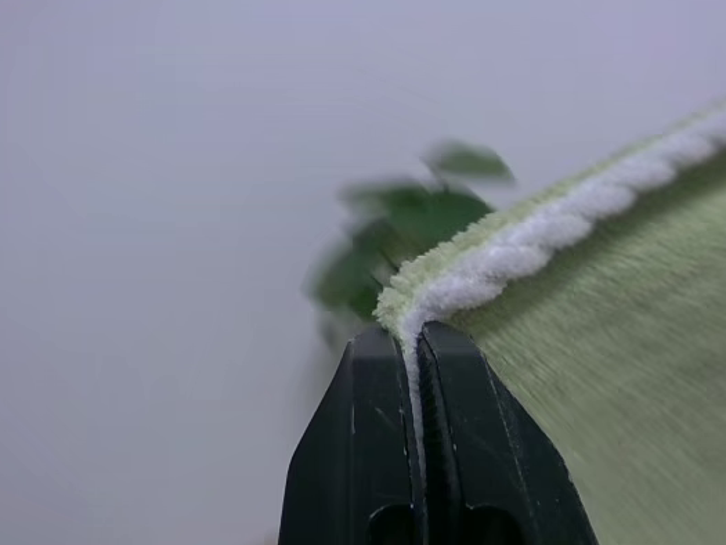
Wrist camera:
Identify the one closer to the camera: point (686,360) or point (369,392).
Point (369,392), by the look of it.
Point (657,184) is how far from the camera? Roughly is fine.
It's roughly 11 cm from the lens.
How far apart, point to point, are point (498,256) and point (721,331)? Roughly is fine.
The distance is about 5 cm.
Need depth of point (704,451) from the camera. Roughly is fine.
Roughly 11 cm from the viewpoint.
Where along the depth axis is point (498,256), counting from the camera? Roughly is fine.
That's 10 cm.
